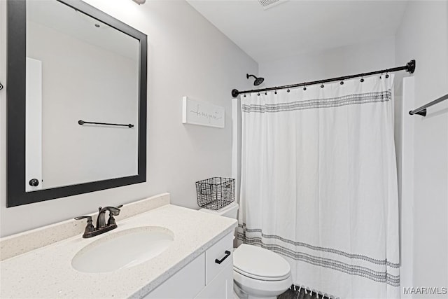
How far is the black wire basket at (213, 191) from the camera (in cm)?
186.9
